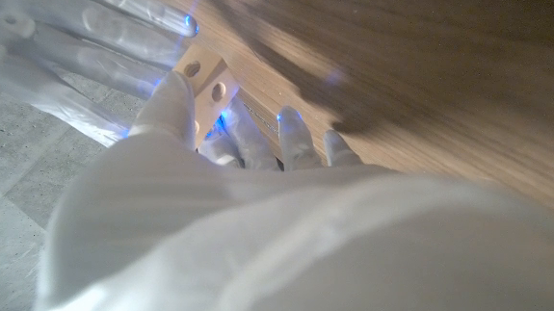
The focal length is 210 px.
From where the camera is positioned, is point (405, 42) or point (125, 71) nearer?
point (405, 42)

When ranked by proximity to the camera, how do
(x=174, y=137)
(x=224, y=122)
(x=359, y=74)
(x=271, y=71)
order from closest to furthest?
(x=174, y=137)
(x=359, y=74)
(x=224, y=122)
(x=271, y=71)

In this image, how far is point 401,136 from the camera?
0.137 metres

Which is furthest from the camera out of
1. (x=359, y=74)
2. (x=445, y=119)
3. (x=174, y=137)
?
(x=359, y=74)

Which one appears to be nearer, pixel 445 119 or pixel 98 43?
pixel 445 119

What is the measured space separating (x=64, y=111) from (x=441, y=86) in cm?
19.8

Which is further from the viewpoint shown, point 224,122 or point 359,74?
point 224,122

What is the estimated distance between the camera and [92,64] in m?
0.140

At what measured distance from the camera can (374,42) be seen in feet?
0.336

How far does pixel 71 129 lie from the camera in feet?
2.145

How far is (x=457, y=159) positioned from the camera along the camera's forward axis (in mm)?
117

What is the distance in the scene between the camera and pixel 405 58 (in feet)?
0.316

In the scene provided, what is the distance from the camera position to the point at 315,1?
0.110 metres

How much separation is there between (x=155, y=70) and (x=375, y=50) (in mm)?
150

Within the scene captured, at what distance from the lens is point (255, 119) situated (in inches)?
18.43

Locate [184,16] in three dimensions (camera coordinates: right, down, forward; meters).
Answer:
(-0.068, -0.093, 0.152)

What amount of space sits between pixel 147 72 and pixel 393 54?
160 millimetres

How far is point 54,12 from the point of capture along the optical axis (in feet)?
0.421

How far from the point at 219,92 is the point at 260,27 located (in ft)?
0.233

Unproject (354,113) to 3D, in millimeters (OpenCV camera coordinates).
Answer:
(55, -28, 157)

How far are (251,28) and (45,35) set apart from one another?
14.0 centimetres

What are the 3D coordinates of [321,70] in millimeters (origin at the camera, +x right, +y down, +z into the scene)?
(30, -54, 150)

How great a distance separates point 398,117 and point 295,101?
0.375ft
